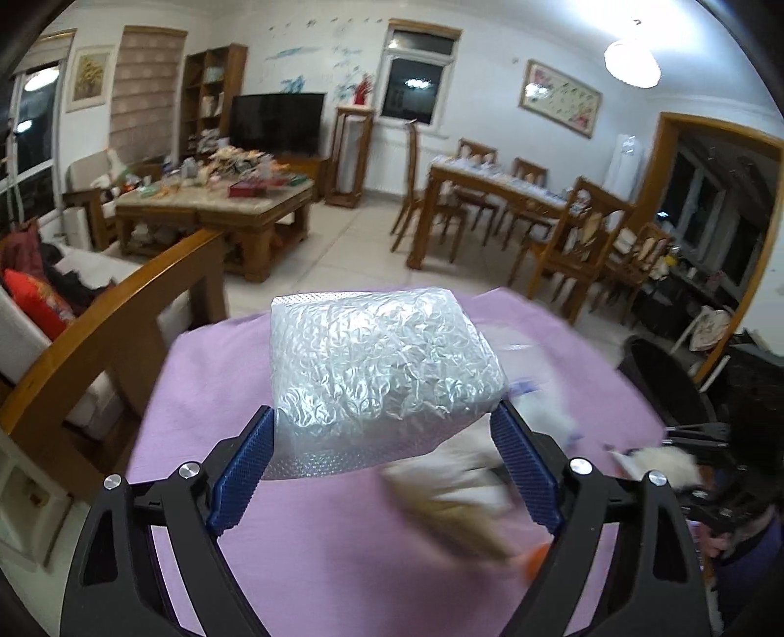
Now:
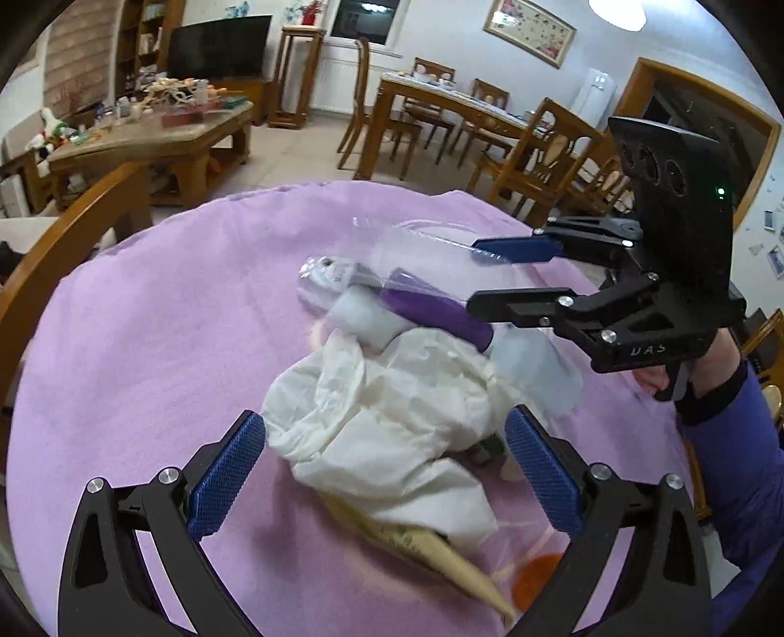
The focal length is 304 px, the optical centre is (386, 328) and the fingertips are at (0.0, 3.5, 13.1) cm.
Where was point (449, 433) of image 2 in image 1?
[485, 454]
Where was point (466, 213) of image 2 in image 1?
[505, 310]
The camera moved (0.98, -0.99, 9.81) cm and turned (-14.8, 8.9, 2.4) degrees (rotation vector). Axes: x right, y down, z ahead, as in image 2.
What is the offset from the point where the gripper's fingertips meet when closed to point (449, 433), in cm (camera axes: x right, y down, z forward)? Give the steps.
In image 1: (485, 454)
Lens distortion: too large to triangulate
Depth ≈ 11.2 cm
Right of the camera ≈ 2.5 cm
Down from the camera ≈ 4.1 cm
Offset = (right, down, depth) - fingertips = (2.5, 4.1, 11.2) - (0.0, 3.5, 13.1) = (2.5, 0.6, -1.9) cm
If I closed now, would that point be between the fingertips? maybe
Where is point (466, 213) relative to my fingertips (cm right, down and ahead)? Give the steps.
In image 1: (505, 310)
Lens distortion: too large to triangulate
Depth ≈ 29.3 cm
Right of the camera ≈ 8.3 cm
Down from the camera ≈ -12.0 cm
Offset = (right, down, depth) - fingertips = (8.3, -12.0, 29.3) - (0.0, 3.5, 13.1) = (8.3, -15.5, 16.2) cm
If I closed now, would that point be between the fingertips? no
